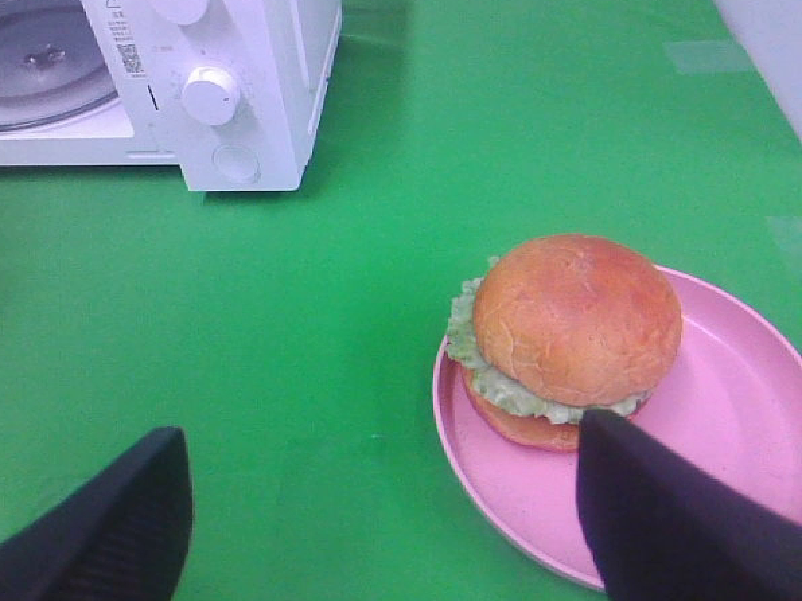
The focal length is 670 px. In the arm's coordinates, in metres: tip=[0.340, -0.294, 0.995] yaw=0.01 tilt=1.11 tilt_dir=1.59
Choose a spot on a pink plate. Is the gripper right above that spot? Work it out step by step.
Pink plate: at (735, 409)
Going straight down, the gripper lands: below the image
Offset right in the image ≈ 0.210 m
Offset up in the image ≈ 0.152 m
Image right, in the arm's axes = (cos(yaw), sin(yaw)) = (cos(0.01), sin(0.01)) = (1.000, 0.010)
Image up, in the arm's axes = (-sin(yaw), cos(yaw)) = (-0.010, 1.000)
Move = offset right × image right + offset up × image up = 0.210 × (1.000, 0.010) + 0.152 × (-0.010, 1.000) = (0.208, 0.154) m
New position = tip + move = (0.340, -0.294) + (0.208, 0.154) = (0.548, -0.140) m
Length of the move = √(0.208² + 0.154²) = 0.259 m
Lined up (within 0.02 m)? 0.259 ≥ 0.02, so no
